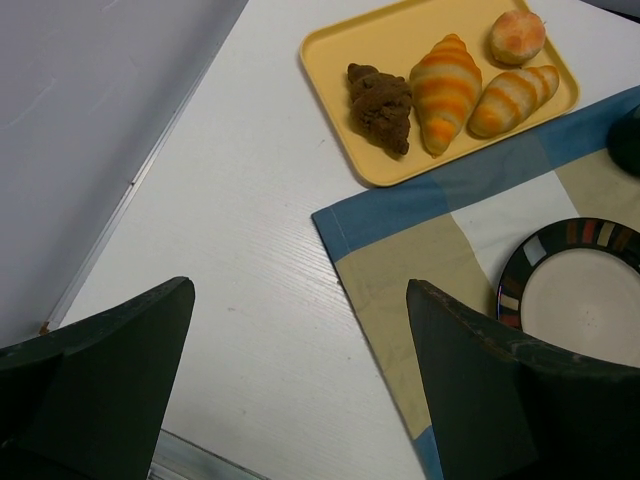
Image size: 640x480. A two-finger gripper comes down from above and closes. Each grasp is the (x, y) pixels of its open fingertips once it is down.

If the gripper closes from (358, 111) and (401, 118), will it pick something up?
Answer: No

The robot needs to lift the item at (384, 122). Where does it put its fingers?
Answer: [[343, 107], [416, 122]]

